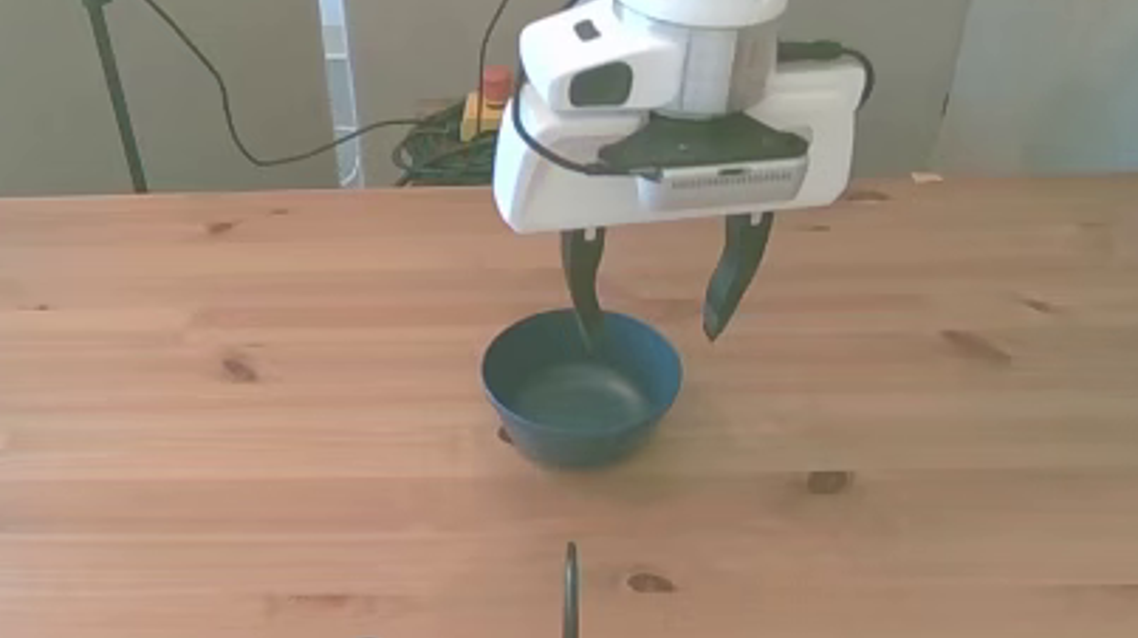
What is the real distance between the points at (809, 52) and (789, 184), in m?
0.074
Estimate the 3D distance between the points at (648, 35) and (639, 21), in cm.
0.8
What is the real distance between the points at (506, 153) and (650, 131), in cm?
7.6
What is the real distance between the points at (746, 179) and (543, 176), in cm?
11.7
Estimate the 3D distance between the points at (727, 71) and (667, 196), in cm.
8.9
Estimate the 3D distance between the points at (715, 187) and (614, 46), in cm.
11.1
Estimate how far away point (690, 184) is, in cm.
60.6
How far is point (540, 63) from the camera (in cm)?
55.7
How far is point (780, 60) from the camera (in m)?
0.587
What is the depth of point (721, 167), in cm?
60.4
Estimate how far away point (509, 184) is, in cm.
58.3
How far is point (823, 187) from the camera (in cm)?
62.4
